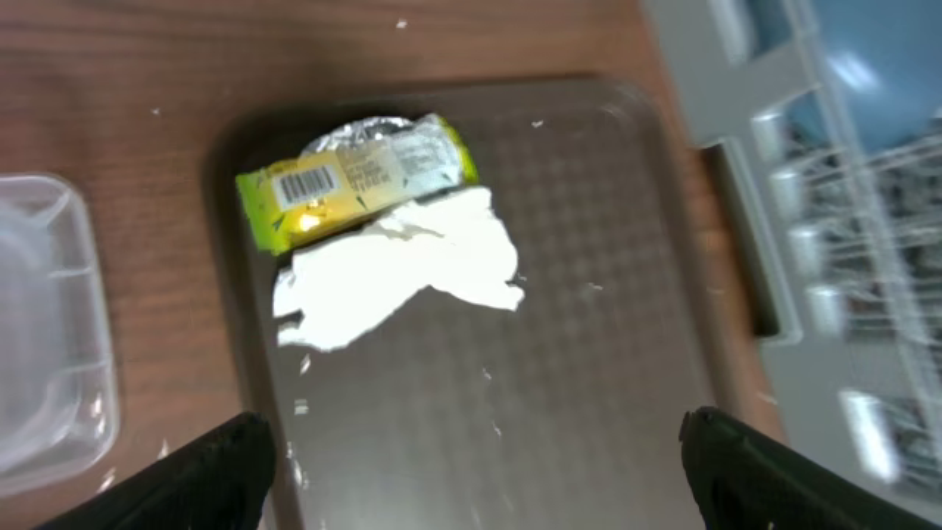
(1) How far forward is the white napkin at (436, 243), measured from the fingertips along where the gripper points (inches)?
Solution: 6.9
(2) How much do the fingers need to go left or right to get in line with the white napkin at (436, 243) (inches)? Positive means right.
Solution: -0.8
